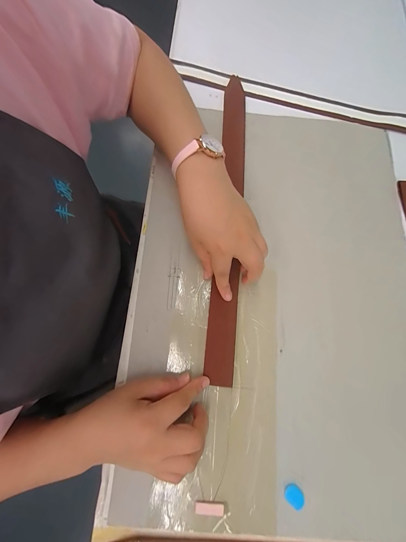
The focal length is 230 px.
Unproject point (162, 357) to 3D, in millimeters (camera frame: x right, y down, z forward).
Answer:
(-49, 105, 283)

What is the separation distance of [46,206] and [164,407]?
214mm

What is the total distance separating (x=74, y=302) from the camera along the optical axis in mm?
246

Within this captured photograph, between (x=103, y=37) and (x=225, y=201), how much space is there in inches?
7.64

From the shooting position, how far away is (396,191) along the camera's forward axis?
0.34 m

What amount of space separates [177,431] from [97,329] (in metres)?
0.15

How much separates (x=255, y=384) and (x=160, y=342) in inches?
4.91

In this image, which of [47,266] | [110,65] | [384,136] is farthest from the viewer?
[384,136]

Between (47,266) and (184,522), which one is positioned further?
(184,522)

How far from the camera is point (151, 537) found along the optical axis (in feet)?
0.79

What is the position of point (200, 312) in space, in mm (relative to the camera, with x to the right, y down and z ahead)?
(-4, 53, 297)

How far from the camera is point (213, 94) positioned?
0.38 m

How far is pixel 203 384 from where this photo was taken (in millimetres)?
266

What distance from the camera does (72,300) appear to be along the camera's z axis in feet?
0.80

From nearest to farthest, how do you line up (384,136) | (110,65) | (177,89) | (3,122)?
(3,122)
(110,65)
(177,89)
(384,136)

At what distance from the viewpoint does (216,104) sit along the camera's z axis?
38.6 cm

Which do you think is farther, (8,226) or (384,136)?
(384,136)

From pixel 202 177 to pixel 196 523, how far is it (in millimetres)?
361

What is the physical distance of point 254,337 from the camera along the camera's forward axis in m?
0.29

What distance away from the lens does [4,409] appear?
194mm

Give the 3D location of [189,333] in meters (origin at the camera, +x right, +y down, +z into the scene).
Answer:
(-0.016, 0.078, 0.291)

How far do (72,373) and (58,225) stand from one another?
0.538 feet

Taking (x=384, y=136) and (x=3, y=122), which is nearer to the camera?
(x=3, y=122)
